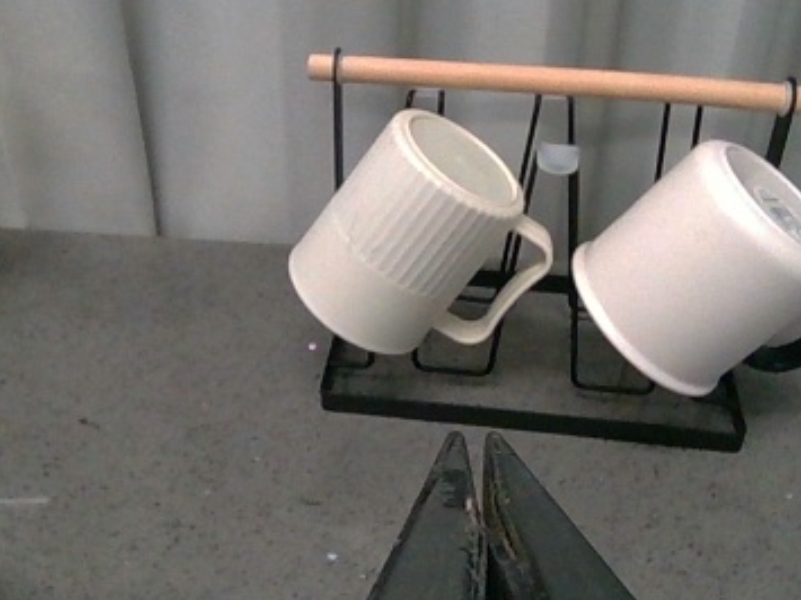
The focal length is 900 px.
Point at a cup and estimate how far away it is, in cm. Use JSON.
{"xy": [429, 199], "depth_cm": 39.7}
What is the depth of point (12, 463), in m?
0.46
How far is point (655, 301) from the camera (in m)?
0.40
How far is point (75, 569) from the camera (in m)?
0.41
